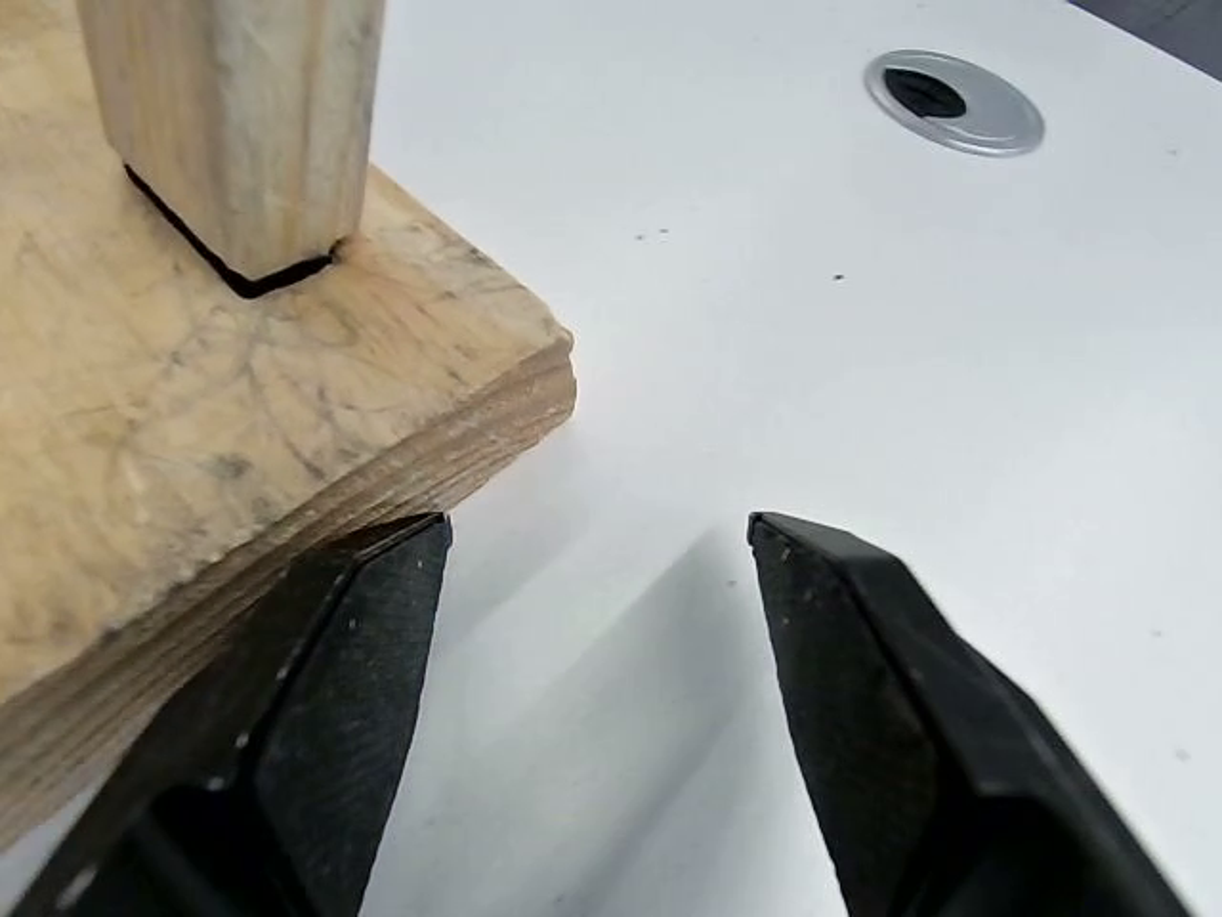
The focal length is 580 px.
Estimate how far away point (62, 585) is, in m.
0.07
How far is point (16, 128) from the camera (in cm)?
10.9
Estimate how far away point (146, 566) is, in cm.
7.6
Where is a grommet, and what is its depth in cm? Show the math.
Position in the image: (949, 100)
Endpoints: (873, 64), (1039, 142)
Span in pixels = √((1039 - 873)² + (142 - 64)²) = 183 px
True span ≈ 6.8 cm
Distance = focal length · true span / span in pixels = 580 · 6.8 / 183 = 21.6 cm
